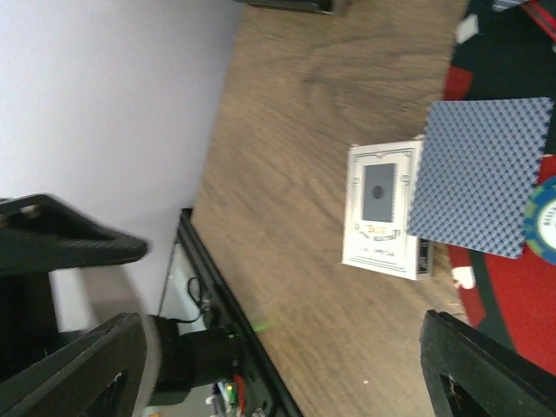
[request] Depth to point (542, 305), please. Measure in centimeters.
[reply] That's 17.7 cm.
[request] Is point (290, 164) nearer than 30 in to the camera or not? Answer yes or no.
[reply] Yes.
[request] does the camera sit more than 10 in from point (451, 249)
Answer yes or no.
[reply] No.
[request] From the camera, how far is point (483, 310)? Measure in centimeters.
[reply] Roughly 20.1 cm from the viewpoint.
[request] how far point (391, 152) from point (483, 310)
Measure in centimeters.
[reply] About 11.1 cm, straight-line.
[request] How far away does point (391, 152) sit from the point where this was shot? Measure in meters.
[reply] 0.239 m, roughly.
